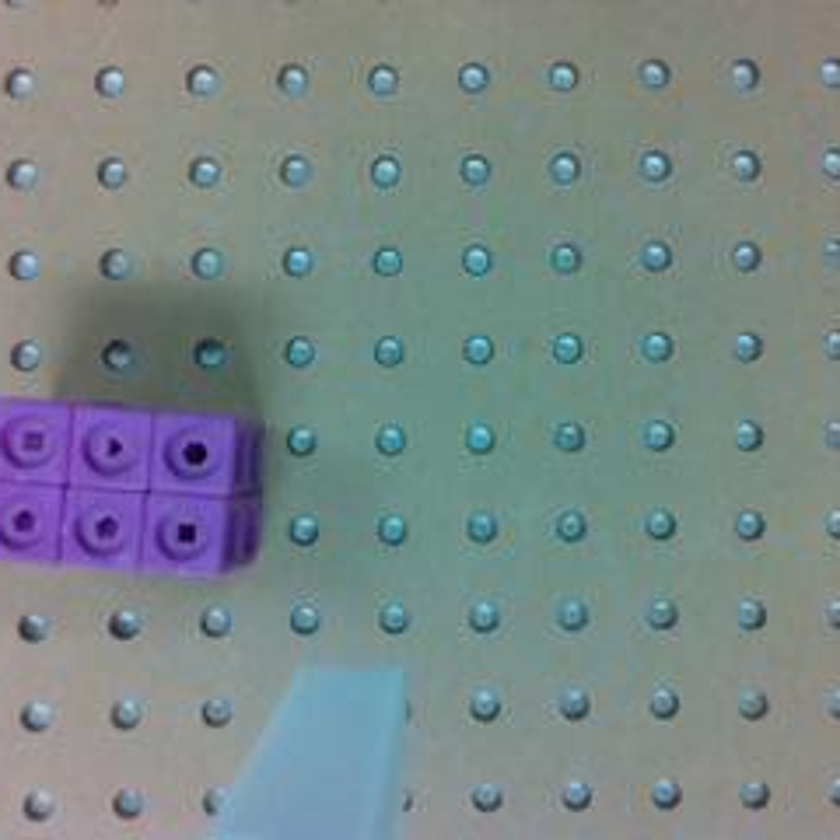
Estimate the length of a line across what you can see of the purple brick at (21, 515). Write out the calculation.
Physical size ≈ 1.9 cm
Opposite edges: (18, 557), (25, 484)
Size in pixels = √((25 - 18)² + (557 - 484)²) = 73 px
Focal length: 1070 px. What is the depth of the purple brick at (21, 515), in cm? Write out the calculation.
Distance from the camera = focal length · physical size / size in pixels = 1070 · 1.9 / 73 = 27.8 cm
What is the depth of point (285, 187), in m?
0.303
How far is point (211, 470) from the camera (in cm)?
27.0
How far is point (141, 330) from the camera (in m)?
0.304
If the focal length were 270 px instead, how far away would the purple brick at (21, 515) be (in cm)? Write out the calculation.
Distance from the camera = focal length · physical size / size in pixels = 270 · 1.9 / 73 = 7.0 cm
